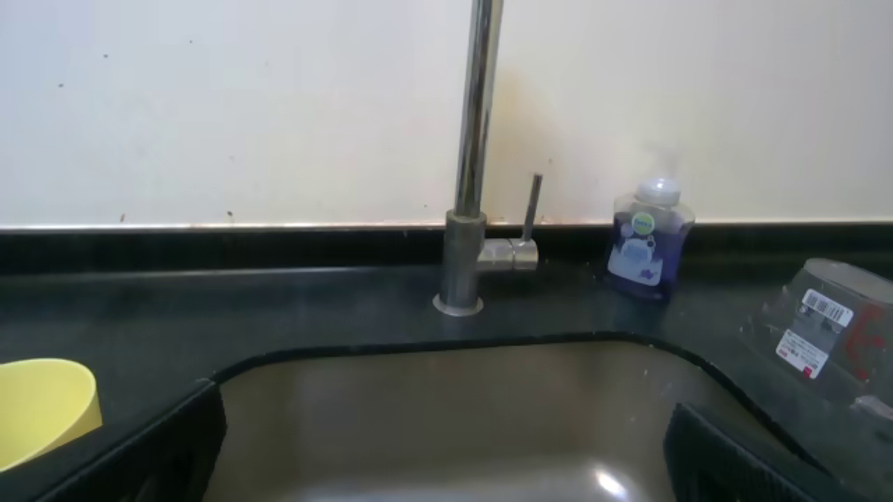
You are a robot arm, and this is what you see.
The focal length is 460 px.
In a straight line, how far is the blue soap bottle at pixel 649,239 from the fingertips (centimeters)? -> 43 centimeters.
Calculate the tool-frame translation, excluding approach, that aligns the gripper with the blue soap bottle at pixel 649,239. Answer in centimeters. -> 21 centimeters to the right, 14 centimeters down.
